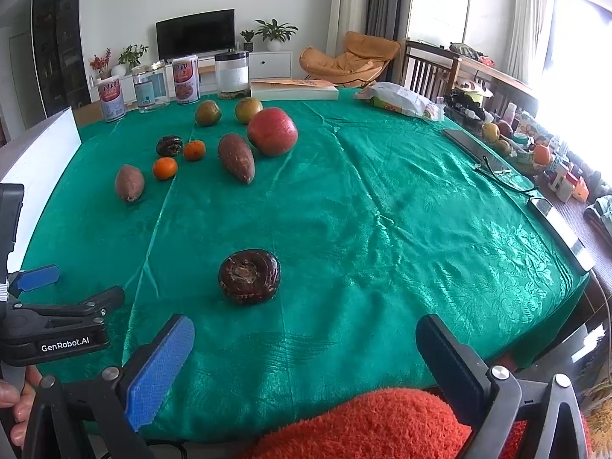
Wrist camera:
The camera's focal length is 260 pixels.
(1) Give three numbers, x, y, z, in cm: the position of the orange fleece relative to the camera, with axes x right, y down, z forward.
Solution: 2.5, 9.6, 10.0
